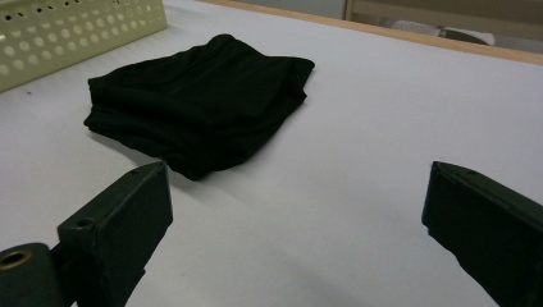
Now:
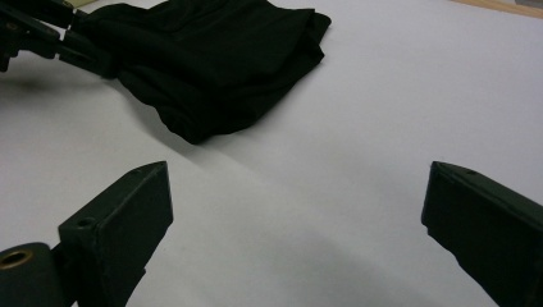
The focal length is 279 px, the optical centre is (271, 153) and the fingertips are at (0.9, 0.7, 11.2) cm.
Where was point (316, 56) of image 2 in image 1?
[299, 97]
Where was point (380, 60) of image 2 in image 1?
[359, 99]
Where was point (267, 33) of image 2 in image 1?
[256, 79]
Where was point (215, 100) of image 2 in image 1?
[212, 140]
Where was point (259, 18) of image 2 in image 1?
[247, 66]
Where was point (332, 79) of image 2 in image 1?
[316, 118]
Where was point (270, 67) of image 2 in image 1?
[260, 109]
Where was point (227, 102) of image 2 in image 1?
[222, 142]
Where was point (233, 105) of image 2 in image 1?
[228, 144]
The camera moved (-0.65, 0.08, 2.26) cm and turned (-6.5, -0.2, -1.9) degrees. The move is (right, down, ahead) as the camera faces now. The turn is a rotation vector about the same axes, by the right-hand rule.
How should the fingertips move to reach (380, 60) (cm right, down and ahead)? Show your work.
Match in image 1: (359, 99)
Lens distortion: small, but the shift is too small to rely on once the turn is undone
Depth by eye ~ 24.2 cm
Right of the camera = (x - centre x) * depth / focal length = (380 - 271) * 24.2 / 279 = 9.5 cm
Down from the camera = (y - centre y) * depth / focal length = (60 - 153) * 24.2 / 279 = -8.1 cm
Offset = (right, down, depth) - fingertips = (9.5, -8.1, 24.2) - (0.9, 0.7, 11.2) = (8.6, -8.8, 13.0) cm
Between the fingers? no
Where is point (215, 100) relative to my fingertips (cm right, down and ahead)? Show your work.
Match in image 1: (212, 140)
Lens distortion: small
Corrected for the turn = (212, 140) rotated by (6.5, 0.2, 1.9) degrees = (213, 106)
Disparity in y = 106 - 100 = 6 px, too small to triangulate
Depth by eye ~ 19.5 cm
Right of the camera = (x - centre x) * depth / focal length = (215 - 271) * 19.5 / 279 = -3.9 cm
Down from the camera = (y - centre y) * depth / focal length = (100 - 153) * 19.5 / 279 = -3.7 cm
Offset = (right, down, depth) - fingertips = (-3.9, -3.7, 19.5) - (0.9, 0.7, 11.2) = (-4.8, -4.4, 8.3) cm
Between the fingers? no
